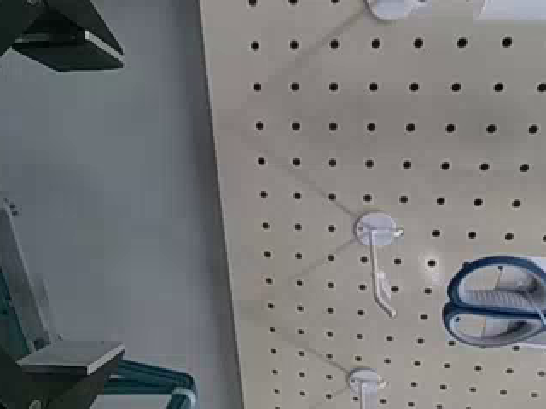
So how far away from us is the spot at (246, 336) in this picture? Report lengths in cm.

roughly 38.1cm

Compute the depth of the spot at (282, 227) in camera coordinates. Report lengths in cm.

roughly 32.3cm

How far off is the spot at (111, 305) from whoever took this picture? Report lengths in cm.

roughly 44.7cm

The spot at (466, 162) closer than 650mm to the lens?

yes

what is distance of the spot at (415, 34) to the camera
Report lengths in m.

roughly 0.244m

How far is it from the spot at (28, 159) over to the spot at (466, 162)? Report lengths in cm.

roughly 40.6cm

